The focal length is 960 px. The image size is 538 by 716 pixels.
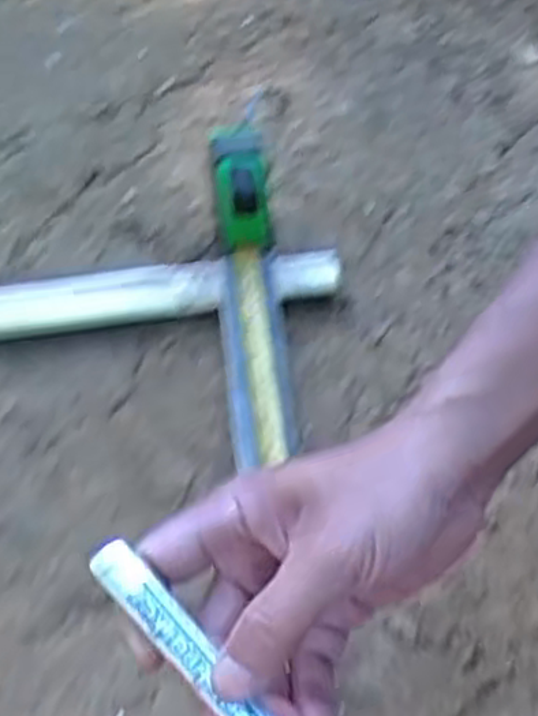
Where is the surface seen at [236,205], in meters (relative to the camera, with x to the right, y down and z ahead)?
(-0.020, -0.101, 0.649)

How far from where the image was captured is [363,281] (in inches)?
27.22

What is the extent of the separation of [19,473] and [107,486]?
5.5 centimetres

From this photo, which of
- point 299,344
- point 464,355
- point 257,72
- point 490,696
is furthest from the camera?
point 257,72

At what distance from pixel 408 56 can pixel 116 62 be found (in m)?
0.25

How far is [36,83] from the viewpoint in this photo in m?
0.84

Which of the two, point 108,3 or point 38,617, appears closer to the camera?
point 38,617

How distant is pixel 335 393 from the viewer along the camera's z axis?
62.8 centimetres

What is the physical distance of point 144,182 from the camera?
75.5cm

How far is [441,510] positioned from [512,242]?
0.40 meters

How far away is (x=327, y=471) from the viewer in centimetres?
35.5

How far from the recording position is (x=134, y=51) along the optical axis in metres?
0.85

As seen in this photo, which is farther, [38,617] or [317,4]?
[317,4]

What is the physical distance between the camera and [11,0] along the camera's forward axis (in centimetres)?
91.2

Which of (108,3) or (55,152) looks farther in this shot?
(108,3)

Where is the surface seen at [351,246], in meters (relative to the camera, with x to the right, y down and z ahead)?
(0.061, -0.081, 0.703)

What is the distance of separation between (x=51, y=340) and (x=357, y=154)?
0.920 ft

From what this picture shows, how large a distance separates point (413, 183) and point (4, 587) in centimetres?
41.5

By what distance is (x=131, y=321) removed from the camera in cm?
67.3

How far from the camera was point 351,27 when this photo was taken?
850 millimetres

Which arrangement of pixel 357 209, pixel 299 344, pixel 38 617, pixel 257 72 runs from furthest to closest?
1. pixel 257 72
2. pixel 357 209
3. pixel 299 344
4. pixel 38 617

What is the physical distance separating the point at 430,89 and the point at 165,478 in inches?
16.20

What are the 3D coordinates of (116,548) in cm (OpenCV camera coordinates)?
(-5.4, 7.0, 35.5)
